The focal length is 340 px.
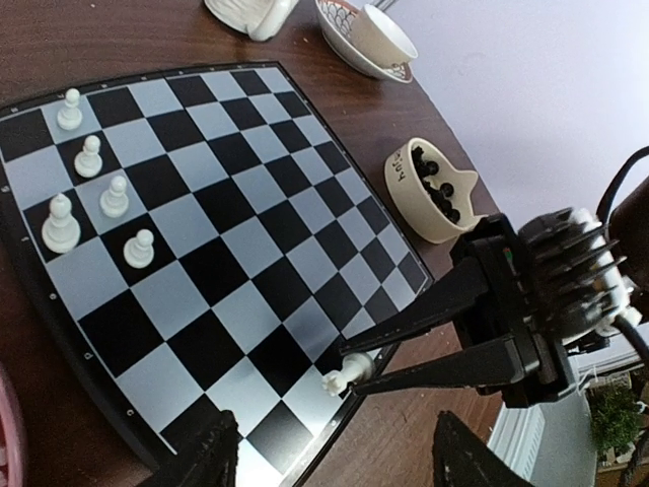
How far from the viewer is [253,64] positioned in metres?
0.282

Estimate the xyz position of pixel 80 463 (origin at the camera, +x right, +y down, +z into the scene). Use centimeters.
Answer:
(-11.9, 9.8, 10.8)

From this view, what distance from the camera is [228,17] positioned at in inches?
11.62

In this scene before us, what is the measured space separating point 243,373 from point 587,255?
0.163 meters

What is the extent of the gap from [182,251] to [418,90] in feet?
1.978

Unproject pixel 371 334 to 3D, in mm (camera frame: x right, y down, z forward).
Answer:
(18, 40, 163)

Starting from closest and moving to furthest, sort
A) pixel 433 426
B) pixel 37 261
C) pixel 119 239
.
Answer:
pixel 37 261
pixel 119 239
pixel 433 426

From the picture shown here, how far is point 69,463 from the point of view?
0.104 m

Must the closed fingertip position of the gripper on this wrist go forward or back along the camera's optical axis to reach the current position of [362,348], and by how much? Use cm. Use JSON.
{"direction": "forward", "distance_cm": 7.3}

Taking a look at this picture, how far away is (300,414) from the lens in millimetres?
180

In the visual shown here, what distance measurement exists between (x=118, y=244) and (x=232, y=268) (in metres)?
0.067

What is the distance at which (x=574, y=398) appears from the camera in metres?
0.574

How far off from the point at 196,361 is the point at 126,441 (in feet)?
0.178

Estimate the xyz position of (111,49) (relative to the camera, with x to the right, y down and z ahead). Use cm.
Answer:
(-18.1, -16.5, 20.2)

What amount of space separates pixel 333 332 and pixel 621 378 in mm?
845

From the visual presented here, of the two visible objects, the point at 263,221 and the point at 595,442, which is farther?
the point at 595,442

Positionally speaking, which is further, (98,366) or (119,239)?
(119,239)

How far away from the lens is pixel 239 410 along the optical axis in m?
0.159

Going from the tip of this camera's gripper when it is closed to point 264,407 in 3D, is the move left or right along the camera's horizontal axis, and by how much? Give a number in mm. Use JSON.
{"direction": "left", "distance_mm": 39}

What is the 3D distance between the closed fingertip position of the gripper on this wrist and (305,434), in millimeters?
100

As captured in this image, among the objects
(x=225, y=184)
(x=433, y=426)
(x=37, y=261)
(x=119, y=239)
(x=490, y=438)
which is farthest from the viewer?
(x=490, y=438)

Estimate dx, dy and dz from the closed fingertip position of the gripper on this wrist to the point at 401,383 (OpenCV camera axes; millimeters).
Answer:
(30, 8, 58)

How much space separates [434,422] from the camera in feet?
0.889

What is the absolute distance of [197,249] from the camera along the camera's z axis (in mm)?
180

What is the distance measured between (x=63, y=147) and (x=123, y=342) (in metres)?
0.114

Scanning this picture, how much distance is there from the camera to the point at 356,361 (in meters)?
0.164
